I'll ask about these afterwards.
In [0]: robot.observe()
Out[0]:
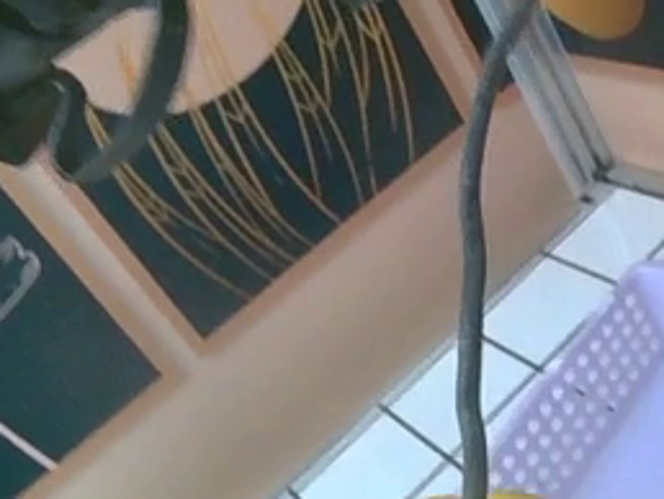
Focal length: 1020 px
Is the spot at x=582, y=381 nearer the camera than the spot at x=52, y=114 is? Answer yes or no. No.
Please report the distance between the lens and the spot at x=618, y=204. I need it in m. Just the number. 0.906
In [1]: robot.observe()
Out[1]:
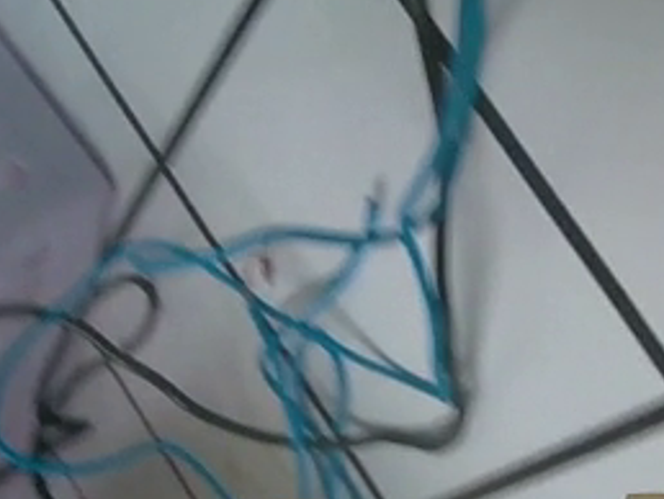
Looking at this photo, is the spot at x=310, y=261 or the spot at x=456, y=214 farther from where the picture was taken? spot at x=310, y=261
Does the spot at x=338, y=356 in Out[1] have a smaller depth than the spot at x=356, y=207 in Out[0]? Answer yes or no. Yes.
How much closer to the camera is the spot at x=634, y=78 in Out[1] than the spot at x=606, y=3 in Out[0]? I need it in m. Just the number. 0.688
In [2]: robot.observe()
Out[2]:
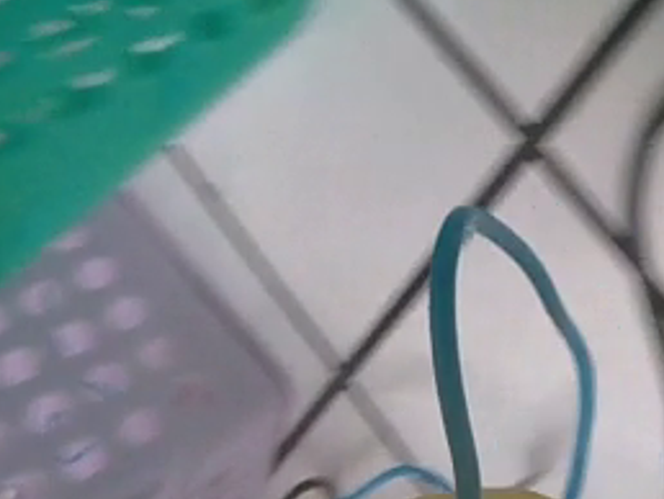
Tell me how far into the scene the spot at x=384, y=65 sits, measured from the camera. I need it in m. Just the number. 0.186
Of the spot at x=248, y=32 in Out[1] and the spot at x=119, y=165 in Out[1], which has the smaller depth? spot at x=248, y=32 in Out[1]
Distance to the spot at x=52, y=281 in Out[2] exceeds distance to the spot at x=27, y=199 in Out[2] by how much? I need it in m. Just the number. 0.129
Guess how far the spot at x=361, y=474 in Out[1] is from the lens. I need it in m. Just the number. 0.235
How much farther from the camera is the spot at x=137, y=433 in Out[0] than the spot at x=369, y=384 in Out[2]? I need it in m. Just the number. 0.634
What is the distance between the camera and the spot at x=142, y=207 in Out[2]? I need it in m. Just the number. 0.291
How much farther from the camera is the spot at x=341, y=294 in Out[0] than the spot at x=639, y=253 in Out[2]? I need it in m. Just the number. 0.767
